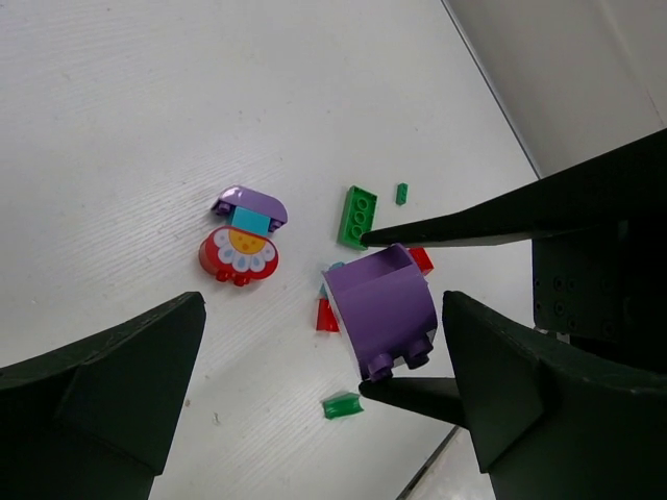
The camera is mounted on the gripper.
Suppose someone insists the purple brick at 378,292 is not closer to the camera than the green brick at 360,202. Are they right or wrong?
Wrong.
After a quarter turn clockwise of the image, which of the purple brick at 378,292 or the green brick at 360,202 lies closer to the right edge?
The green brick.
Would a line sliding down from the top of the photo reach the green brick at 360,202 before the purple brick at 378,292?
Yes.
